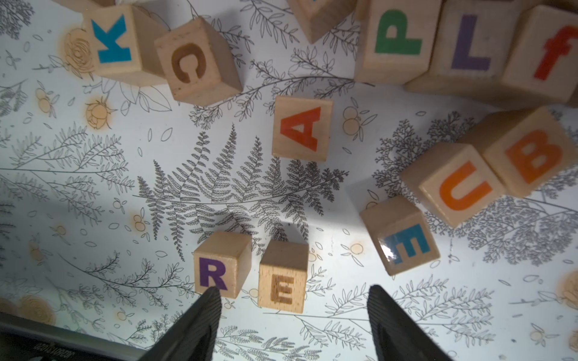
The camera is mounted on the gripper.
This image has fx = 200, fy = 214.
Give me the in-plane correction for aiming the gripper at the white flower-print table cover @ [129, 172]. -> 0.13 metres left / 0.02 metres up
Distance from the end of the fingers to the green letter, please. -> 0.12 metres
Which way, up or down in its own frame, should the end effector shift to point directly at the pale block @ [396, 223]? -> up
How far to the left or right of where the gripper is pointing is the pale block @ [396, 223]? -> 0.06 metres right
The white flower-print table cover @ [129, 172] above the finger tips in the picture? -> yes
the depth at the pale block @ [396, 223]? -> 0.11 metres
